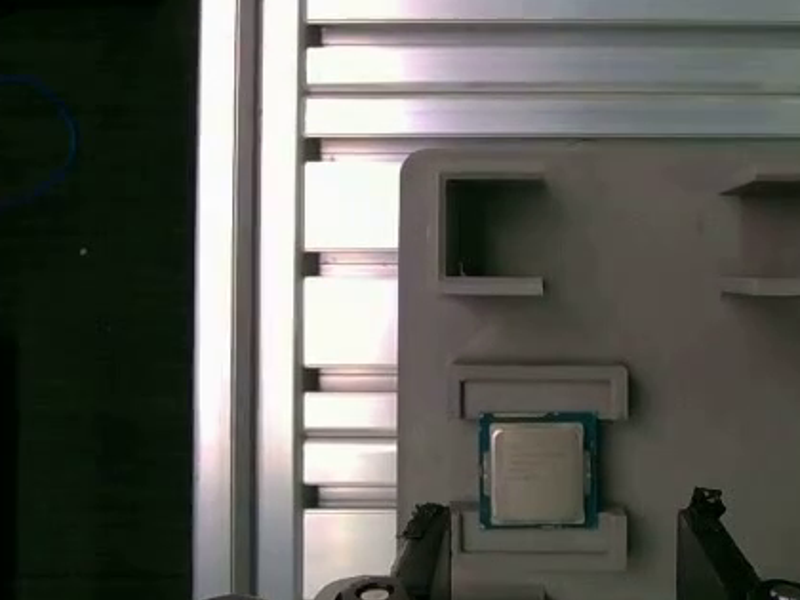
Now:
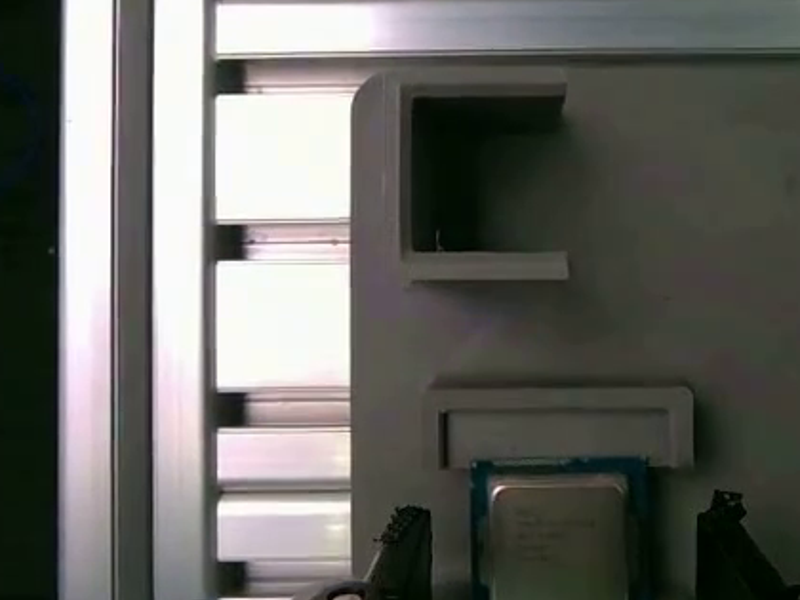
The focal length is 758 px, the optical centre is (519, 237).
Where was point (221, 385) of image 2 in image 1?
[308, 363]
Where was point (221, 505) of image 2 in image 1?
[306, 446]
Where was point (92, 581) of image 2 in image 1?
[217, 497]
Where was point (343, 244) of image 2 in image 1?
[391, 266]
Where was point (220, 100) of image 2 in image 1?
[307, 166]
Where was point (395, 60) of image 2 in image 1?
[429, 139]
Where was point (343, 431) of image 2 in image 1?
[392, 395]
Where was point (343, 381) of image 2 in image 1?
[393, 362]
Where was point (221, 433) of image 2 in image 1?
[307, 396]
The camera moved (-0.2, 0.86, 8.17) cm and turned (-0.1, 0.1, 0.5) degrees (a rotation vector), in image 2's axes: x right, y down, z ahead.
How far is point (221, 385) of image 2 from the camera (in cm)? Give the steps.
Match in image 1: (308, 363)
Lens distortion: small
Without the rotation = (308, 363) rotated by (0.1, -0.1, -0.5) degrees = (308, 364)
Disparity in x = 308 − 221 = 87 px
Pixels from centre = 308 − 519 = -211 px
Depth = (focal length × move right − pixels from centre × move ahead) / disparity = (758 × (-0.2) − (-211) × 8.17) / 87 = (-151.6 − (-1723.87)) / 87 = 1572.27 / 87 = 18.1 cm
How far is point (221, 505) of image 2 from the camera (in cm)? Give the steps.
Match in image 1: (306, 446)
Lens distortion: small
Without the rotation = (306, 446) rotated by (0.1, -0.1, -0.5) degrees = (307, 447)
Disparity in x = 307 − 221 = 86 px
Pixels from centre = 307 − 519 = -212 px
Depth = (focal length × move right − pixels from centre × move ahead) / disparity = (758 × (-0.2) − (-212) × 8.17) / 86 = (-151.6 − (-1732.04)) / 86 = 1580.44 / 86 = 18.4 cm
